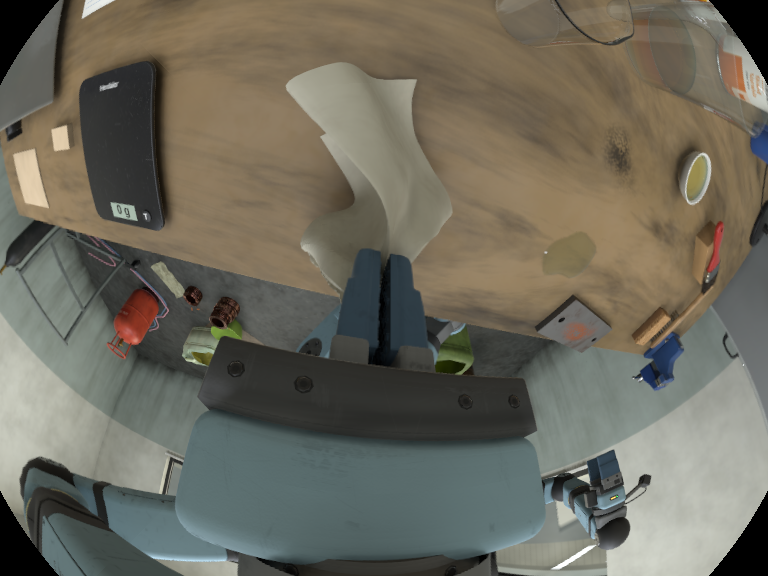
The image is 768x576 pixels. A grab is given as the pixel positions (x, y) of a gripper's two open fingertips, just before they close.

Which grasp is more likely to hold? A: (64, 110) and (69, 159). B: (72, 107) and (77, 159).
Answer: A

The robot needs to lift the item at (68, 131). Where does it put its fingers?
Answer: [[62, 118], [66, 153]]

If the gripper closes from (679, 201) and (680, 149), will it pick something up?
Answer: Yes

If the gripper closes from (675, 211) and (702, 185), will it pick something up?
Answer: No

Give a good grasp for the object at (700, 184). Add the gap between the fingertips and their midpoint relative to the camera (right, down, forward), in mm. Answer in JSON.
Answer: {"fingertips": [[672, 175], [700, 149]], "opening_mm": 90, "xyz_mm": [432, -179, 153]}

